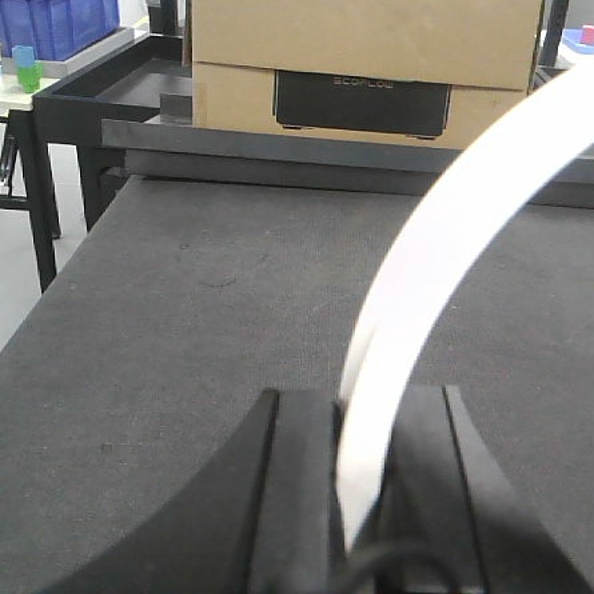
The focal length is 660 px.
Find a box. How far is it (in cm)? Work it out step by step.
Pixel: (363, 40)
Edges: (194, 42), (533, 71)
Apparent span = √((533 - 194)² + (71 - 42)²) = 340 px
True span ≈ 44.6 cm
Depth = focal length · true span / apparent span = 660 · 44.6 / 340 = 86.6 cm
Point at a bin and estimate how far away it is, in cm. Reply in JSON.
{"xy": [23, 0], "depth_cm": 129.7}
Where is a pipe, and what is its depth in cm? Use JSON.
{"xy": [497, 174], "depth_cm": 9.1}
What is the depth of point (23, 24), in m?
1.318
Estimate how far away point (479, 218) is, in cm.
9.0
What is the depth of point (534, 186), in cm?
9.2
